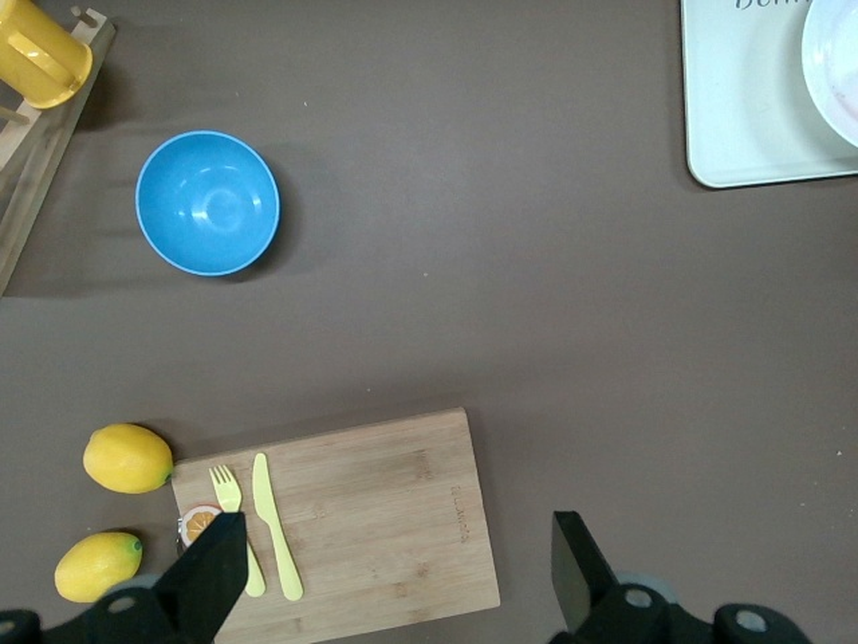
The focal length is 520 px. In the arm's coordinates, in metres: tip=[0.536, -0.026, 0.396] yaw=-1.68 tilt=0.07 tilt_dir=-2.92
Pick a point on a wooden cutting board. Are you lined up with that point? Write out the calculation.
Wooden cutting board: at (380, 502)
Going straight down, the gripper lands at: (415, 328)
Offset right in the picture ≈ -0.044 m
Offset up in the picture ≈ -0.189 m
Picture right, in the arm's axes = (cos(yaw), sin(yaw)) = (cos(-1.68), sin(-1.68)) = (-0.109, -0.994)
Picture up, in the arm's axes = (-sin(yaw), cos(yaw)) = (0.994, -0.109)
Move = offset right * picture right + offset up * picture up = -0.044 * (-0.109, -0.994) + (-0.189) * (0.994, -0.109) = (-0.183, 0.064) m
Goal = tip + move = (0.536, -0.026) + (-0.183, 0.064) = (0.353, 0.038) m
Distance to move = sqrt((-0.183)^2 + 0.064^2) = 0.194 m
Lined up (within 0.02 m)? 0.194 >= 0.02, so no
